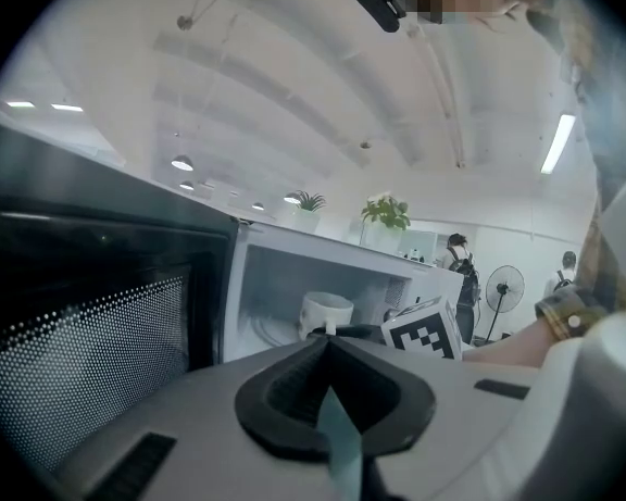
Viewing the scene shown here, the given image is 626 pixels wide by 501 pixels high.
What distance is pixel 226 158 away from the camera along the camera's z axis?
4.26 metres

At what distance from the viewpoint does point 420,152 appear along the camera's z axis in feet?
9.24

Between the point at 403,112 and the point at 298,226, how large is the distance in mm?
3298

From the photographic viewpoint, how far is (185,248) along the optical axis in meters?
0.11

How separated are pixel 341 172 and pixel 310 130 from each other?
170.2 centimetres

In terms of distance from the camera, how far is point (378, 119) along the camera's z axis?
7.711 ft

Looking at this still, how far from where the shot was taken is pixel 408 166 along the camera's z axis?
11.184 feet

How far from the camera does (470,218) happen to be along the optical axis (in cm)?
236.3

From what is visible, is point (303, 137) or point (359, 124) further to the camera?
point (303, 137)

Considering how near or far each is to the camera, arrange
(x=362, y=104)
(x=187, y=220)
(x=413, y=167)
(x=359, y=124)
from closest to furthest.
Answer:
(x=187, y=220) → (x=362, y=104) → (x=359, y=124) → (x=413, y=167)

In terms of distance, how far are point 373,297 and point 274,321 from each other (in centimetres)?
24.1

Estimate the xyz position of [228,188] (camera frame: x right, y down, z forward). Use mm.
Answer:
(-2839, -2070, 5064)

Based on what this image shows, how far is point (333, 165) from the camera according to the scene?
14.383ft

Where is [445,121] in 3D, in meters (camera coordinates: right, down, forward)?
(1.972, -2.014, 1.667)

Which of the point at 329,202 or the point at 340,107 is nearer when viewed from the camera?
the point at 340,107

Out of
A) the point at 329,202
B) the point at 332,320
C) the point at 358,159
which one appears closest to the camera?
the point at 332,320

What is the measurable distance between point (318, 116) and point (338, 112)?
1.426 ft

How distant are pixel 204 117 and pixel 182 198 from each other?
15.579 ft

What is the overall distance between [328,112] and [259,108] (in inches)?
56.92

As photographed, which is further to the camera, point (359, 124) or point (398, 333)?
point (359, 124)

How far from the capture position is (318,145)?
3673mm

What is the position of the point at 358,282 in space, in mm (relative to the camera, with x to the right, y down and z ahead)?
(121, 86, 428)

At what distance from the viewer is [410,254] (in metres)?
3.60
